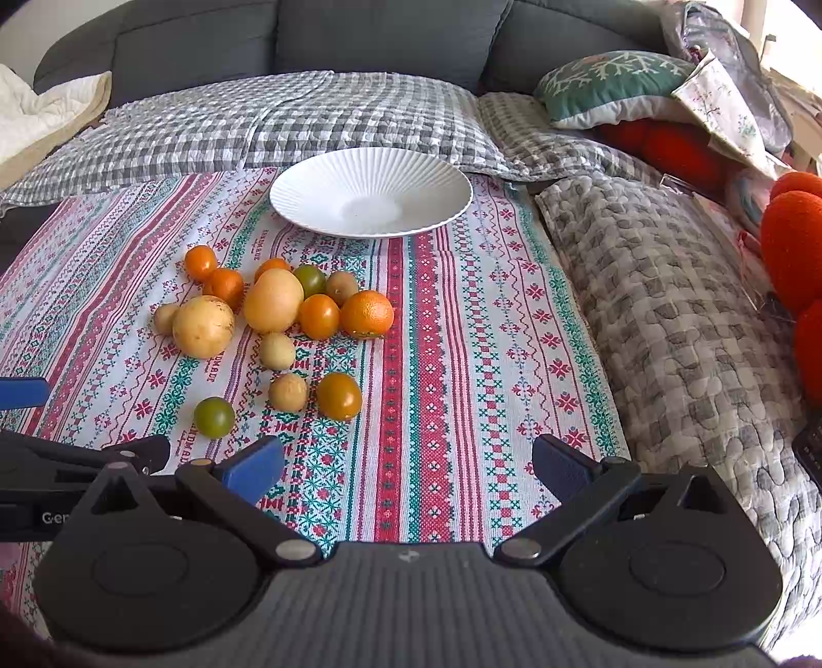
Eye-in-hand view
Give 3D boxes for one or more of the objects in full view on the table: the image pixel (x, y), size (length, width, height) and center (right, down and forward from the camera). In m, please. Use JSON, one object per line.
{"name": "green tomato", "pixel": [215, 417], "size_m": [0.027, 0.022, 0.017], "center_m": [-0.126, 0.055, 0.218]}
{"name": "small potato", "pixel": [288, 392], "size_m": [0.024, 0.021, 0.016], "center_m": [-0.079, 0.039, 0.237]}
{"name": "orange tomato", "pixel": [339, 396], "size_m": [0.029, 0.026, 0.016], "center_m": [-0.046, 0.041, 0.239]}
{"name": "small potato", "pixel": [277, 351], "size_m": [0.024, 0.019, 0.016], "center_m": [-0.094, 0.014, 0.259]}
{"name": "orange tomato", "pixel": [366, 314], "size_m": [0.038, 0.023, 0.029], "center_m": [-0.032, -0.011, 0.279]}
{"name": "orange tomato", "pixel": [318, 317], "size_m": [0.030, 0.023, 0.023], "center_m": [-0.068, -0.011, 0.279]}

